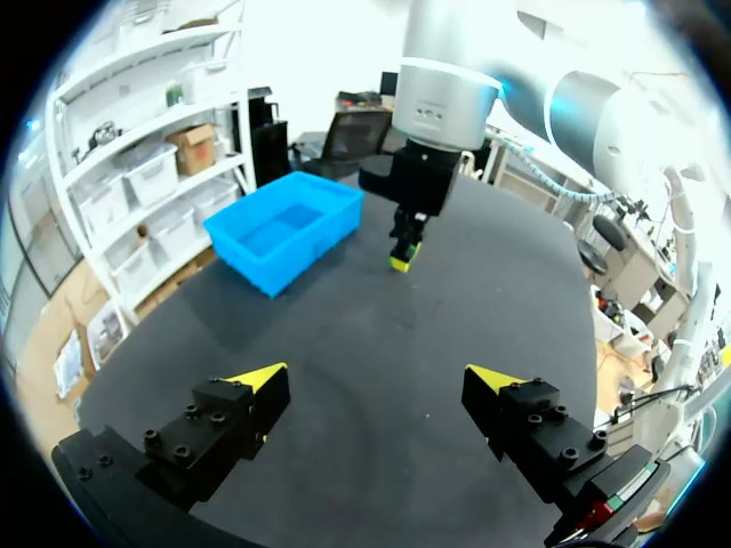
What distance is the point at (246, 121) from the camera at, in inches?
40.5
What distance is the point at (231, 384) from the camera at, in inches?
3.0
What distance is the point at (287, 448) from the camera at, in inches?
7.2
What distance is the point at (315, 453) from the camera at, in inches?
7.3
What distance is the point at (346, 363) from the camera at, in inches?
10.3
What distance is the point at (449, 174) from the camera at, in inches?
8.5
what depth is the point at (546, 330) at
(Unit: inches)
12.7
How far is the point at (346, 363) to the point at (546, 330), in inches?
12.7
